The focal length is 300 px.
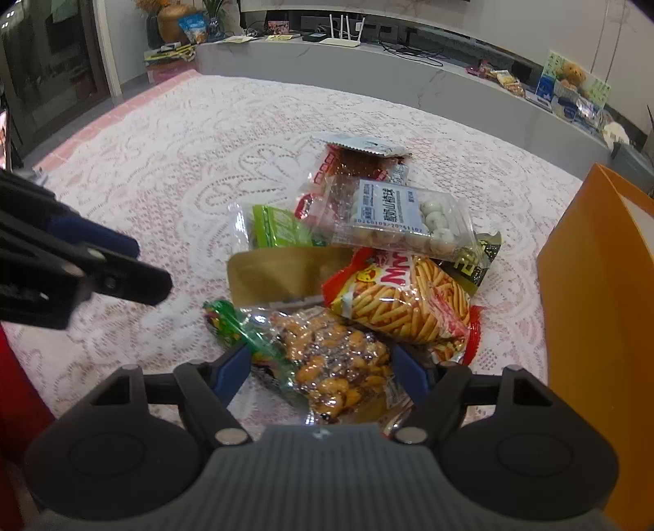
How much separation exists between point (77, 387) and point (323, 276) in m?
0.194

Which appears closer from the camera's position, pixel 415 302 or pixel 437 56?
pixel 415 302

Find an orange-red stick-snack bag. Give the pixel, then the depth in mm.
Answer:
[401, 297], 158 mm

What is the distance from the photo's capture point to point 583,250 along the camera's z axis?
0.159m

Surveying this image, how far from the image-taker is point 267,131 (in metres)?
0.355

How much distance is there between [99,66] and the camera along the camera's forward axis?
5.001 feet

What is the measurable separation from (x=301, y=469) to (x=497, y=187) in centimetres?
35.6

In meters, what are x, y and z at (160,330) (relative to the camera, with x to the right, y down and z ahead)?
(-0.111, 0.036, 0.188)

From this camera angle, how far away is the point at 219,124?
0.373m

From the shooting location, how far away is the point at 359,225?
0.175 m

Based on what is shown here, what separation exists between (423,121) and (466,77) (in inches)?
40.01

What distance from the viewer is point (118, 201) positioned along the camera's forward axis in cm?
27.1

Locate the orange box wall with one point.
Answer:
(592, 306)

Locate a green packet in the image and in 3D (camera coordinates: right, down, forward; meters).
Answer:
(278, 228), at (-0.027, -0.030, 0.182)

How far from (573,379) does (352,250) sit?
172 mm

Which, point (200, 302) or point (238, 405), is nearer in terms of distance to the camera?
point (238, 405)

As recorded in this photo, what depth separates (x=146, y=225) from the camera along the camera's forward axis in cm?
24.9

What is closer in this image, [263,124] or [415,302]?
[415,302]

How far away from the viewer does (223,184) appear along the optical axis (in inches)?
11.20

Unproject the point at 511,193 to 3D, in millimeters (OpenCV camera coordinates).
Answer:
(219, -98, 298)

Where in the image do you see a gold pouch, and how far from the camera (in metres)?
[282, 273], 0.166 metres
